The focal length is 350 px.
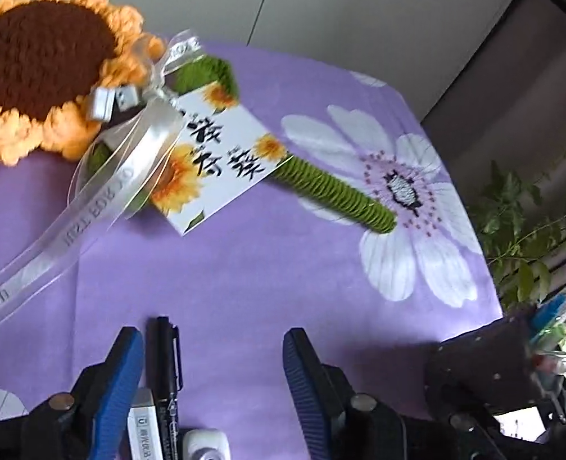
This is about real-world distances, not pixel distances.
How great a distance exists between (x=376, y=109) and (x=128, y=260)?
1.172 feet

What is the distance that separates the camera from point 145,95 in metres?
0.210

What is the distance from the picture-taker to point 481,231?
53.7 cm

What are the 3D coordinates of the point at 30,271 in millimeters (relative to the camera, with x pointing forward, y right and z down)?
(166, -150, 24)

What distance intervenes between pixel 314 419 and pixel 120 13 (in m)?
0.328

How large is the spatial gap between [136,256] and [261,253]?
8.4 centimetres

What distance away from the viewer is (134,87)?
0.674 ft

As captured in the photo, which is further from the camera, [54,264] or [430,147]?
[430,147]

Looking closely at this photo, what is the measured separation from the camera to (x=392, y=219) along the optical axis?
28.7cm

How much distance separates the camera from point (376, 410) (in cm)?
7.4

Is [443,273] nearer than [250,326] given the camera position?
No

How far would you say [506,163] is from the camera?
2.309 feet

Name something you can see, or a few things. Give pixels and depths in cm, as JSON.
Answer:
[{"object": "black marker", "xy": [170, 421], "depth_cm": 15.3}, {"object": "eraser", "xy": [147, 450], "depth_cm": 13.9}]

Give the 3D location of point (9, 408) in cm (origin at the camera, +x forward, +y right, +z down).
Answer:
(12.2, -14.2, 9.6)

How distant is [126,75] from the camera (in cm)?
20.9

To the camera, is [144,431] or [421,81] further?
[421,81]

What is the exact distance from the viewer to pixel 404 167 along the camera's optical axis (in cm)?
36.9

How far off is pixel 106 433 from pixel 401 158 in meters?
0.385
